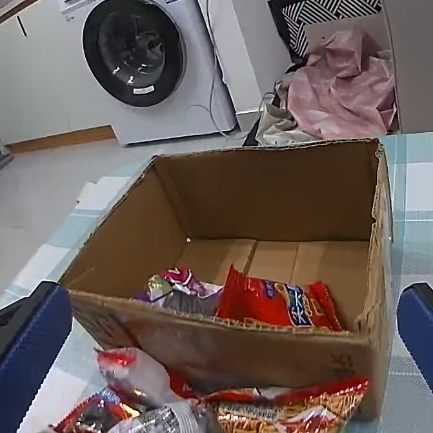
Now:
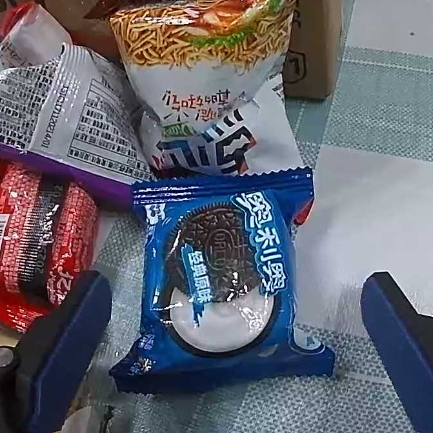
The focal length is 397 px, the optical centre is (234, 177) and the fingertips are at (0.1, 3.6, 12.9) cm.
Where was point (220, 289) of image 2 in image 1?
out of view
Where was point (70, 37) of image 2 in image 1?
[166, 371]
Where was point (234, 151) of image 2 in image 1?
out of view
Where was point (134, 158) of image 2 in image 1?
out of view
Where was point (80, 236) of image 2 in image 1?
out of view
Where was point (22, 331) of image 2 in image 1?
out of view
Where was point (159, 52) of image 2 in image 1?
out of view
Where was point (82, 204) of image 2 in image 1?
out of view
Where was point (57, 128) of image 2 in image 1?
out of view
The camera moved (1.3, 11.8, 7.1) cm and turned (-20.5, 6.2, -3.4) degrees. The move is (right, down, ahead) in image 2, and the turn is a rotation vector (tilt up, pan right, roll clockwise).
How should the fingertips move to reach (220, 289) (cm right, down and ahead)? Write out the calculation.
Same point in image 1: out of view, so can't triangulate
Depth ≈ 11.9 cm
Right of the camera = (x − centre x) × depth / focal length = (220 − 234) × 11.9 / 397 = -0.4 cm
Down from the camera = (y − centre y) × depth / focal length = (289 − 177) × 11.9 / 397 = 3.4 cm
From the fingertips = (right, down, depth) − fingertips = (-0.4, 3.4, 11.9) − (0.1, 3.6, 12.9) = (-0.5, -0.2, -1.0) cm
Between the fingers? yes
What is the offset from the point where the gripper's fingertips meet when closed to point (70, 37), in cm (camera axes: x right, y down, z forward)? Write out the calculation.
Same point in image 1: (166, 371)
Lens distortion: too large to triangulate
Depth ≈ 21.3 cm
Right of the camera ≈ -9.9 cm
Down from the camera ≈ -8.4 cm
From the fingertips = (right, down, depth) − fingertips = (-9.9, -8.4, 21.3) − (0.1, 3.6, 12.9) = (-10.0, -12.0, 8.4) cm
Between the fingers? no
